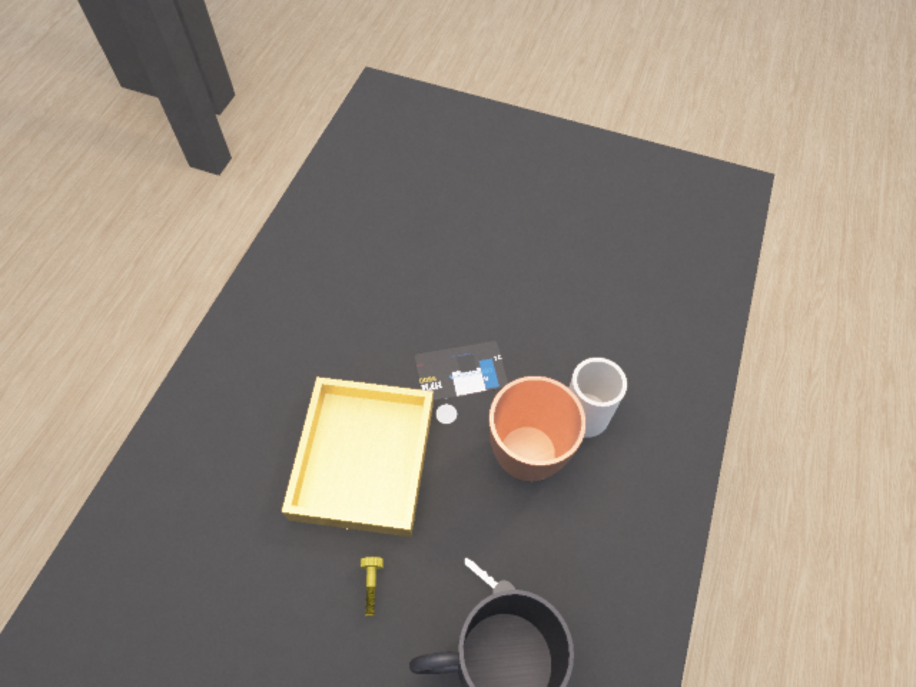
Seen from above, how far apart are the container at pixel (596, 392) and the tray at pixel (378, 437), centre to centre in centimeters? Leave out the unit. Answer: 21.8
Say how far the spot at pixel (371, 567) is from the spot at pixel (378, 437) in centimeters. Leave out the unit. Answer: 12.1
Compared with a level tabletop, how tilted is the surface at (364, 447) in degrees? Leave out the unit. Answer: 0
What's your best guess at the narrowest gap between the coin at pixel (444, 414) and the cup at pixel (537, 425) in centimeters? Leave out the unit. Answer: 4.8
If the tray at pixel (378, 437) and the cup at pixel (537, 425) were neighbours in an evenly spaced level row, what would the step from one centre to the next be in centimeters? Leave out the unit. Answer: 15.4
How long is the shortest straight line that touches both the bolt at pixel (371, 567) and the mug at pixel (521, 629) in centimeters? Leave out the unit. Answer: 5.8
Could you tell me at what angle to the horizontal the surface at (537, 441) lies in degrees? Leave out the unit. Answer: 0
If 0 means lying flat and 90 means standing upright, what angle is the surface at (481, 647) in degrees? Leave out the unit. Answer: 0
